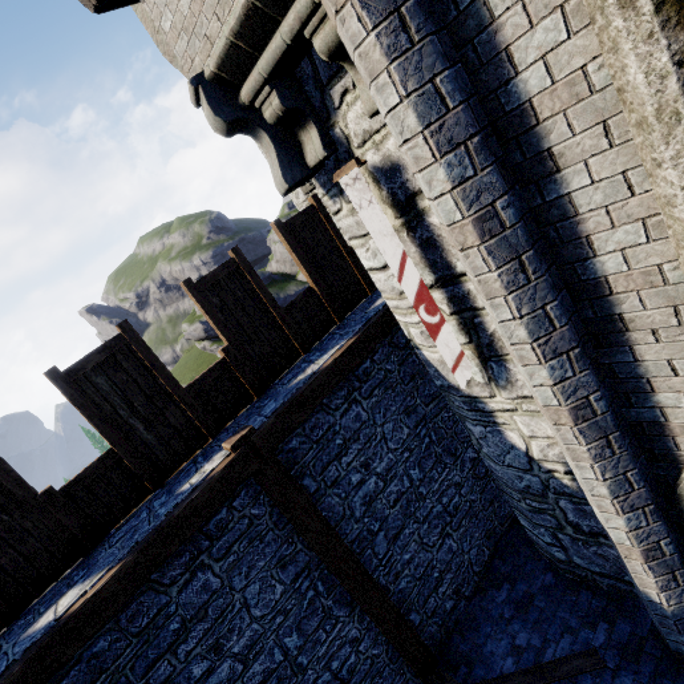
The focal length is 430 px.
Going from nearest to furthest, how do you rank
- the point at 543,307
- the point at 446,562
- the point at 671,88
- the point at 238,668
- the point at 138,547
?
the point at 671,88
the point at 543,307
the point at 138,547
the point at 238,668
the point at 446,562

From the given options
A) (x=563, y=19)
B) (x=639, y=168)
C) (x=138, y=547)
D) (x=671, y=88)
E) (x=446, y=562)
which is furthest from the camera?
(x=446, y=562)

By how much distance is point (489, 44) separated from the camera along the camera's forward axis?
3.17 metres

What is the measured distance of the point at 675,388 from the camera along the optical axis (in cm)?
381

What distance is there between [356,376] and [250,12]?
14.6ft

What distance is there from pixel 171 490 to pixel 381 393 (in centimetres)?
334

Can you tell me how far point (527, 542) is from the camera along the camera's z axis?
769cm

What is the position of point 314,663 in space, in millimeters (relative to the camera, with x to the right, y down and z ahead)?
(-386, 4345, 5521)

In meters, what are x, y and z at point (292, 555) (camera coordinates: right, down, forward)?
(-0.67, 2.87, 5.53)

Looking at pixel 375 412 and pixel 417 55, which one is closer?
pixel 417 55

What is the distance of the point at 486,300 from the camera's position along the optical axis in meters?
3.80

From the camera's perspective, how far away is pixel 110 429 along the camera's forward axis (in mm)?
5271

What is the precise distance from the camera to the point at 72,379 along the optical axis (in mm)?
5113

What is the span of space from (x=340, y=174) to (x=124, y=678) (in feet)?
18.8

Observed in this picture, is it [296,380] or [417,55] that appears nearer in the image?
[417,55]

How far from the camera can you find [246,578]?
5127mm

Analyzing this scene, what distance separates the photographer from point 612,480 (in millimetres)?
4225

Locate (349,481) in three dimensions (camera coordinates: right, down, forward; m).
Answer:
(0.10, 2.07, 6.19)

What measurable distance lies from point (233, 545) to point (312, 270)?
446 cm

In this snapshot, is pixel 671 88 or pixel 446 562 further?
pixel 446 562

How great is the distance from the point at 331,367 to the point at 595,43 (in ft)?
14.2

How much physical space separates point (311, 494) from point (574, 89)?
5117mm

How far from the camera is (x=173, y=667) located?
178 inches
